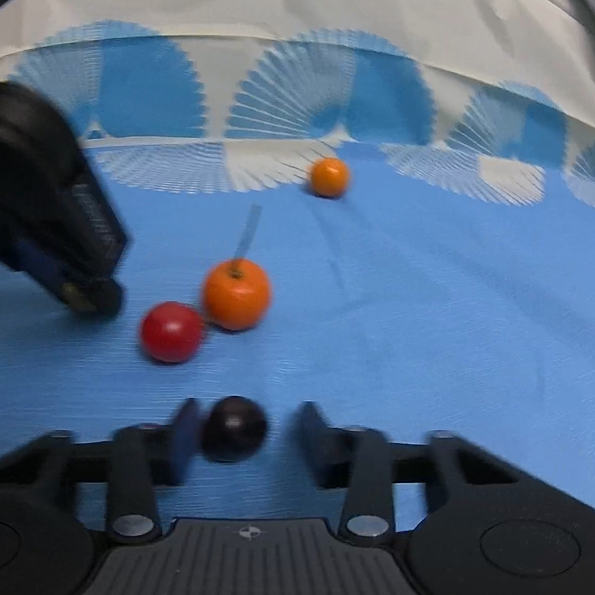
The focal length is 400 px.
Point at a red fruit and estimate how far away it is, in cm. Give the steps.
Position in the image: (173, 328)
Endpoints: (141, 325), (201, 340)
Size in pixels = √((201 - 141)² + (340 - 325)²) = 62 px
True size ≈ 3.0 cm
Distance from the camera = focal length · true size / size in pixels = 400 · 3.0 / 62 = 19.4 cm
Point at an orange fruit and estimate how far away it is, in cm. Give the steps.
Position in the image: (235, 290)
Endpoints: (236, 259), (236, 330)
Size in pixels = 330 - 259 = 71 px
True size ≈ 3.9 cm
Distance from the camera = focal length · true size / size in pixels = 400 · 3.9 / 71 = 22.0 cm
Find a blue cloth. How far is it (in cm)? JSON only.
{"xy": [525, 331], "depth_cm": 20.8}
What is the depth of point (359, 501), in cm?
6.5
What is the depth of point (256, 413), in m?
0.14
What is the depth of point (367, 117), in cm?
44.0
